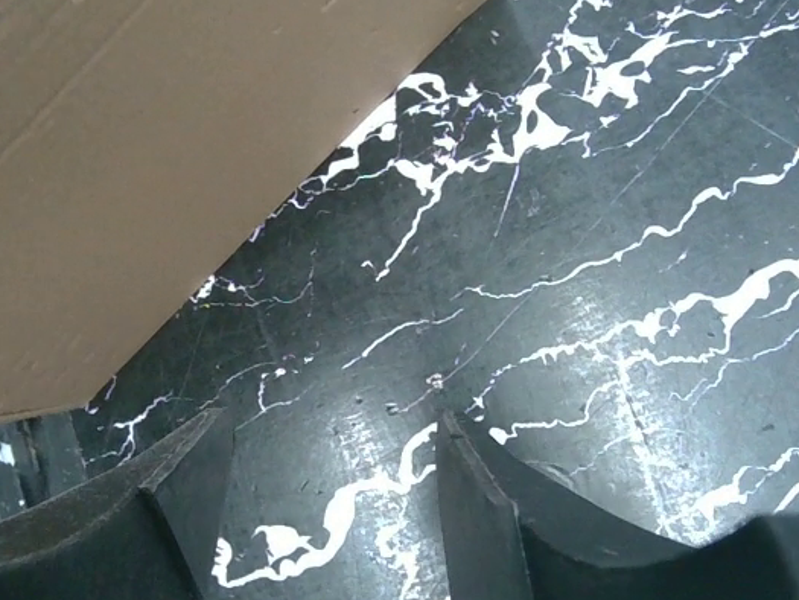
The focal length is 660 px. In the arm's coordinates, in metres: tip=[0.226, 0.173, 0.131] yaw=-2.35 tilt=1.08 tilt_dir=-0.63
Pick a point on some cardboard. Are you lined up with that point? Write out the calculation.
Cardboard: pixel (14, 145)
Spot straight below the gripper: (416, 443)
Error right in the picture ≈ -0.061 m
Error up in the picture ≈ 0.059 m
Picture right, in the arm's axes = (cos(yaw), sin(yaw)) = (cos(-2.35), sin(-2.35)) = (-0.703, -0.711)
Picture up, in the arm's axes = (-sin(yaw), cos(yaw)) = (0.711, -0.703)
Move = error right × picture right + error up × picture up = -0.061 × (-0.703, -0.711) + 0.059 × (0.711, -0.703) = (0.085, 0.002) m
Goal = tip + move = (0.226, 0.173) + (0.085, 0.002) = (0.311, 0.175) m
Length of the move = √(0.085² + 0.002²) = 0.085 m
Lined up (within 0.02 m)? 0.085 ≥ 0.02, so no
